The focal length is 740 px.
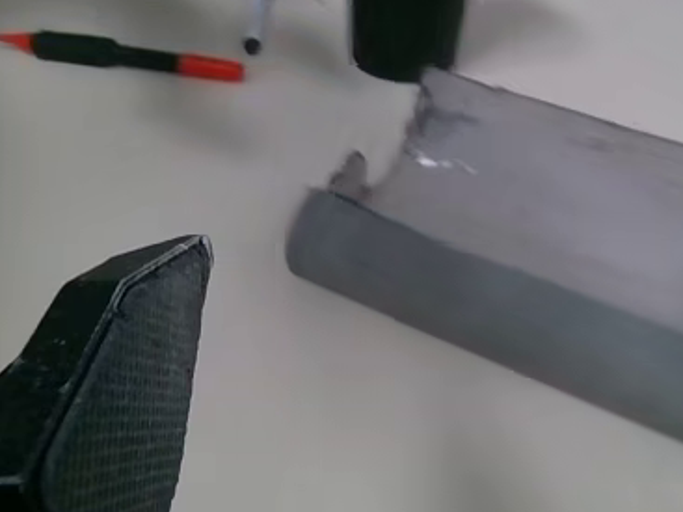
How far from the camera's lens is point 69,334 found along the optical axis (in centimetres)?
7.0

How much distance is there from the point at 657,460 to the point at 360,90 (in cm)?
22.8

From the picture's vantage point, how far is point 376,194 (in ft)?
0.988

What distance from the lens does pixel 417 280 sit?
0.787ft

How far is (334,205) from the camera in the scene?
0.810 ft

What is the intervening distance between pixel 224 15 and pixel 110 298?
0.380 meters

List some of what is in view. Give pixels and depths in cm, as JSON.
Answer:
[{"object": "red marker", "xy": [118, 54], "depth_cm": 37.5}, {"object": "short black-and-white marker", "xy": [254, 6], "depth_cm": 42.3}]

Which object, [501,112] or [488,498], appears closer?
[488,498]

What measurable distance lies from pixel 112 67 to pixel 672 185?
27.4 centimetres

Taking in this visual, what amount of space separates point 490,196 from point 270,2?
21.2 centimetres

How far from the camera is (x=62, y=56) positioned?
37.7 centimetres

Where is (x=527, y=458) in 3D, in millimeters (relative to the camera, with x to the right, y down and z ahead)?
(54, 59, 214)

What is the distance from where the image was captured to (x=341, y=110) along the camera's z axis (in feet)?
1.160

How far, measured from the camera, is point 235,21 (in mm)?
418

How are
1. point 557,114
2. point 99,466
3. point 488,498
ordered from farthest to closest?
point 557,114, point 488,498, point 99,466

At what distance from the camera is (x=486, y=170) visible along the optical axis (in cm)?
30.3

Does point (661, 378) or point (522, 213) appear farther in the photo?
point (522, 213)

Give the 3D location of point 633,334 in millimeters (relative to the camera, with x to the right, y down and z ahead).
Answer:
(86, 23, 213)
